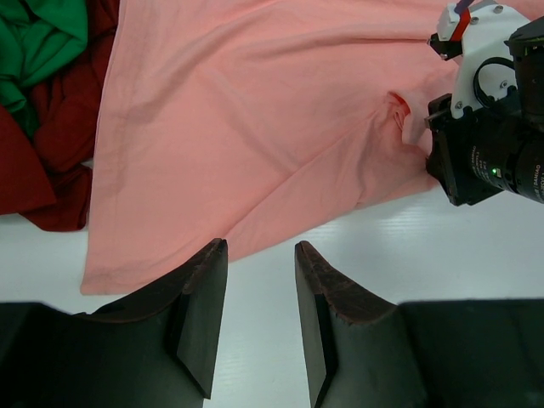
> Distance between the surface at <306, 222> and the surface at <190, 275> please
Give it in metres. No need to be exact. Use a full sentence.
In the real scene, the surface at <306, 222> and the surface at <190, 275> are separated by 0.27 m, point to point.
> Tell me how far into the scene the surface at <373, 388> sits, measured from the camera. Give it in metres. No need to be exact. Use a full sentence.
The surface at <373, 388> has a depth from the camera of 0.05 m.
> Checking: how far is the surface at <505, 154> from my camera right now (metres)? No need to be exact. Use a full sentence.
The surface at <505, 154> lies at roughly 0.23 m from the camera.
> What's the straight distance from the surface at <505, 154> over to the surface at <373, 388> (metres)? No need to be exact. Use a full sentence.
The real-world distance between the surface at <505, 154> and the surface at <373, 388> is approximately 0.24 m.
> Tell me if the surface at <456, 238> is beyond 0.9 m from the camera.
No
